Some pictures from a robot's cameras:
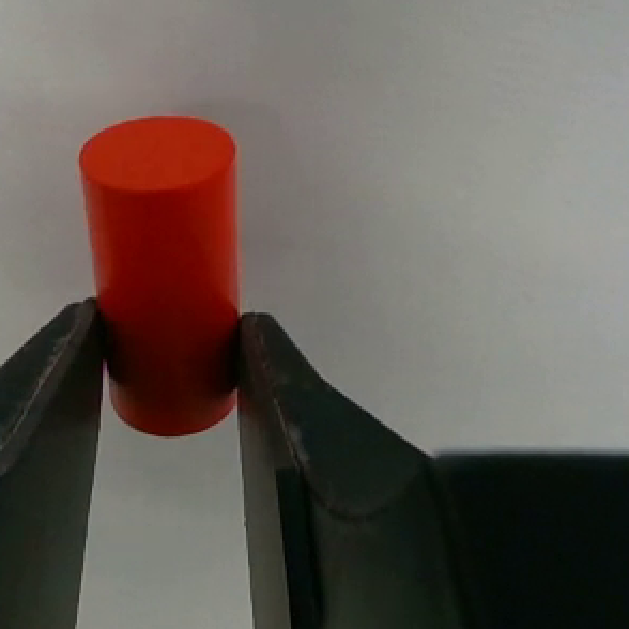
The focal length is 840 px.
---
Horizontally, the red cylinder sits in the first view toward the left.
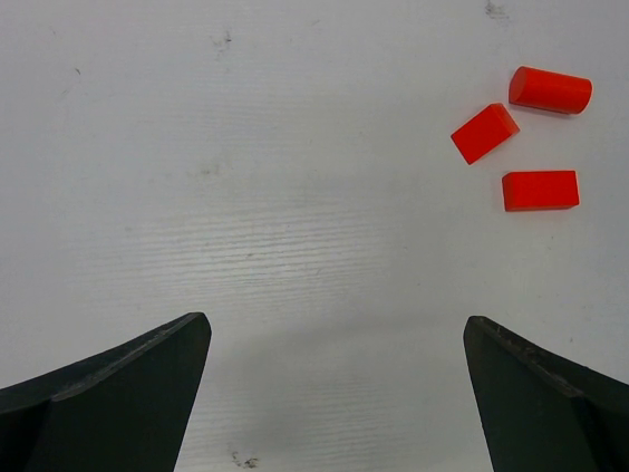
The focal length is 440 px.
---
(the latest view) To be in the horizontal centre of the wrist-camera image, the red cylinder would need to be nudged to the left.
